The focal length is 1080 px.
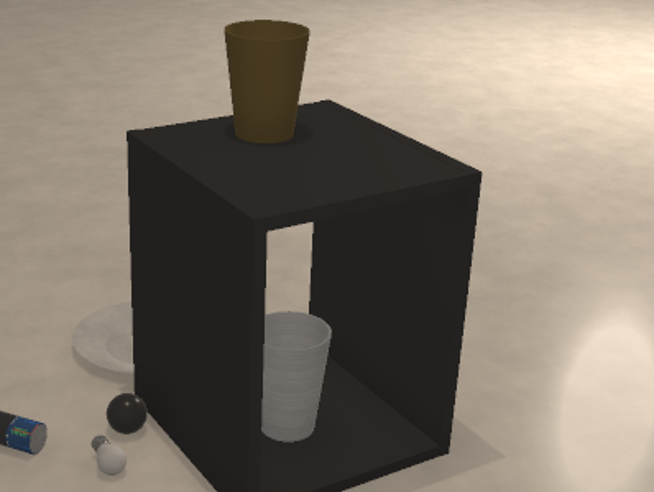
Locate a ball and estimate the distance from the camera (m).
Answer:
(127,413), 1.099 m

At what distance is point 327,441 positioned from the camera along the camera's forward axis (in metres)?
1.110

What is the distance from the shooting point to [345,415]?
45.52 inches

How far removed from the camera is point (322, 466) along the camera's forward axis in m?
1.071

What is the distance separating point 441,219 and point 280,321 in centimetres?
20.4

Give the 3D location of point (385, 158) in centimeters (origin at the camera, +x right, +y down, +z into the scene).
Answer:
(5.4, -8.2, 102.1)

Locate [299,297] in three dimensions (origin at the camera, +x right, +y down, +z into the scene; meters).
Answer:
(-0.036, 0.067, 1.431)

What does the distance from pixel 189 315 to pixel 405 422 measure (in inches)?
10.97

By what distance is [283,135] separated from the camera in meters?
1.049

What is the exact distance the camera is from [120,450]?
1.053 meters

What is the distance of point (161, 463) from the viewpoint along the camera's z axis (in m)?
1.081

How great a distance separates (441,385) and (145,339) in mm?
310

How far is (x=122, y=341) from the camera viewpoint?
129.1 cm

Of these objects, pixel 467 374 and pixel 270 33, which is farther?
pixel 467 374

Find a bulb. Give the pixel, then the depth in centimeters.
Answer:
(109, 456), 104.2 centimeters

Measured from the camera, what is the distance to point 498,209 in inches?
68.66

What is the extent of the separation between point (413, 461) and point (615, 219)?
771 mm

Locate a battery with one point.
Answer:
(13, 431)

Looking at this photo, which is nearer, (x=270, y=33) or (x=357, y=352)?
(x=270, y=33)

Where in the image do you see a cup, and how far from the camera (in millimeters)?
[265, 78], 1011 millimeters
